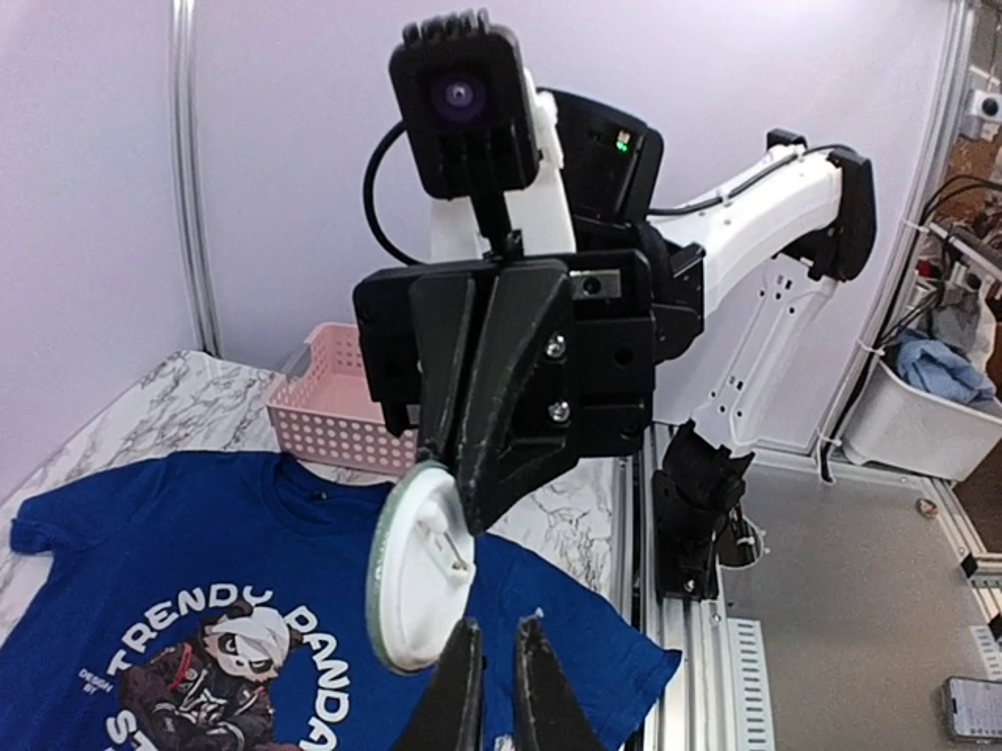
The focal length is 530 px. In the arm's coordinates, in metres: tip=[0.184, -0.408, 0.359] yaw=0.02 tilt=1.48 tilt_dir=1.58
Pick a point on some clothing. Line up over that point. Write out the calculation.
Clothing: pixel (196, 617)
Spot straight below the gripper: below the picture
Gap right in the picture ≈ -0.241 m
Gap up in the picture ≈ 0.177 m
Picture right, in the arm's axes = (cos(yaw), sin(yaw)) = (cos(0.02), sin(0.02)) = (1.000, 0.020)
Picture up, in the arm's axes = (-sin(yaw), cos(yaw)) = (-0.020, 1.000)
Move = gap right × picture right + gap up × picture up = -0.241 × (1.000, 0.020) + 0.177 × (-0.020, 1.000) = (-0.245, 0.172) m
Goal = tip + move = (0.184, -0.408) + (-0.245, 0.172) = (-0.061, -0.236) m
Length of the move = √((-0.245)² + 0.172²) = 0.299 m
Lined up before the move (within 0.02 m)? 0.299 ≥ 0.02, so no
